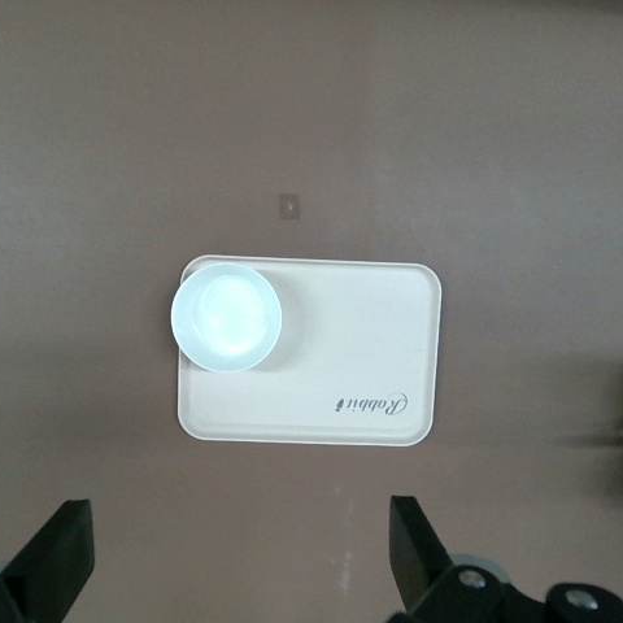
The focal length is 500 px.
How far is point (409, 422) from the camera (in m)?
0.61
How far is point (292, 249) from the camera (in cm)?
59.2
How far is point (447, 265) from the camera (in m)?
0.60
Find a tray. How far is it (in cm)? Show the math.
Position in the image: (375, 325)
Edge pixels: (306, 443), (312, 261)
Span in pixels = √((312 - 306)² + (443 - 261)²) = 182 px
Real span ≈ 21.9 cm
Depth = focal length × real span / span in pixels = 500 × 21.9 / 182 = 60.2 cm
